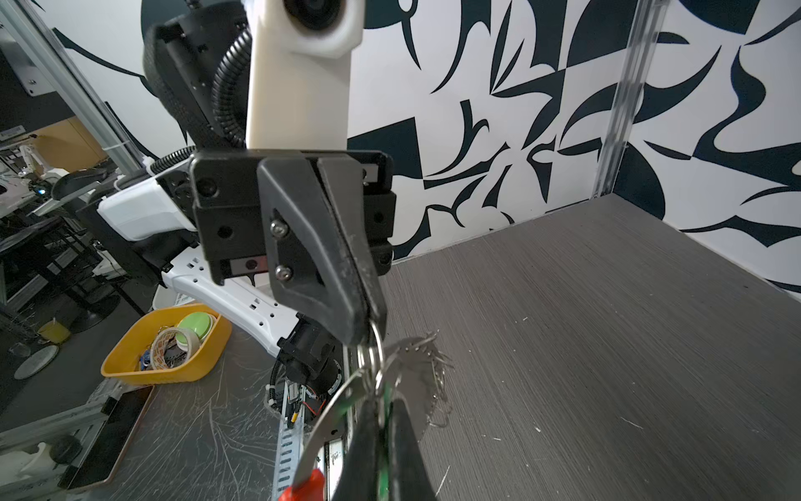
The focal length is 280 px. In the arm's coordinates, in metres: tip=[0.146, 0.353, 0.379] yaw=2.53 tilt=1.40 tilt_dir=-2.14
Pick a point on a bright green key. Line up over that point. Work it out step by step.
Bright green key: pixel (383, 479)
Going straight down, the gripper lands: below the image
Gap right in the image ≈ 0.006 m
Gap up in the image ≈ -0.022 m, ignoring height (the point only appears above the landing spot because of the viewpoint)
Image right, in the arm's axes = (cos(yaw), sin(yaw)) = (cos(2.53), sin(2.53)) = (-0.819, 0.574)
Image up, in the arm's axes = (-sin(yaw), cos(yaw)) = (-0.574, -0.819)
Move = gap right × image right + gap up × image up = 0.006 × (-0.819, 0.574) + (-0.022) × (-0.574, -0.819) = (0.008, 0.021) m
Target = tip + move = (0.146, 0.353) + (0.008, 0.021) = (0.154, 0.374) m
Distance to move = √(0.008² + 0.021²) = 0.022 m
Lined up already (within 0.02 m)? 0.022 ≥ 0.02, so no
